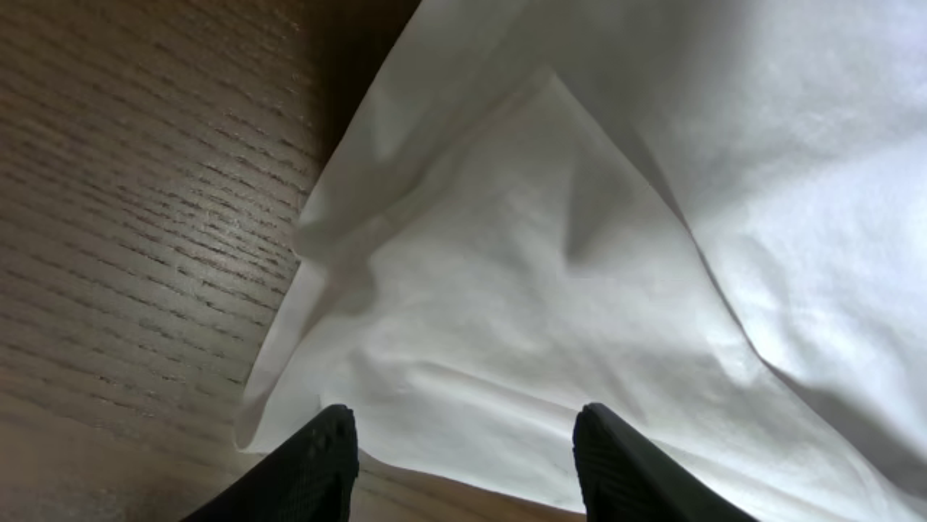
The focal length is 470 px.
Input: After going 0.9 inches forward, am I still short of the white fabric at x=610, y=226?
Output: yes
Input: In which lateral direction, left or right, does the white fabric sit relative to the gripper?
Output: I'd say right.
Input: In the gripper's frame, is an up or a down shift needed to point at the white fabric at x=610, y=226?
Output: Move the gripper up.
